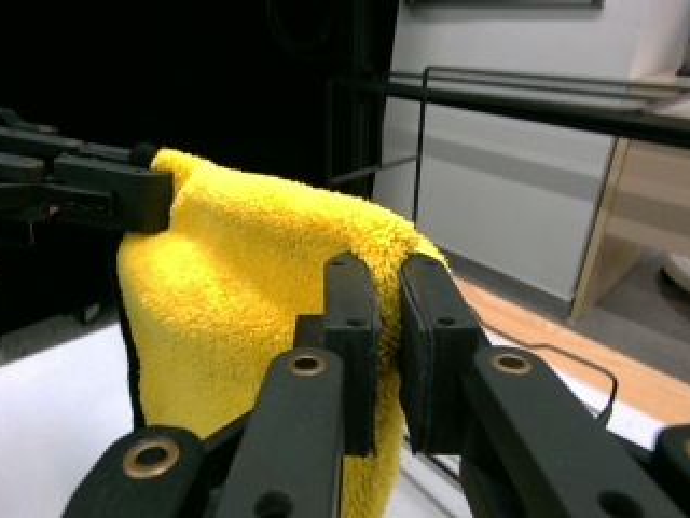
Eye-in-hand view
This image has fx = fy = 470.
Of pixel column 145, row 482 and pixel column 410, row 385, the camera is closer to pixel column 145, row 482.
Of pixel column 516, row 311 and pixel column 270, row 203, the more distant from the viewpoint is pixel column 516, row 311.
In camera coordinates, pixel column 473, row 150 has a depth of 161.0 cm.
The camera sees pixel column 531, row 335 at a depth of 51.5 cm.
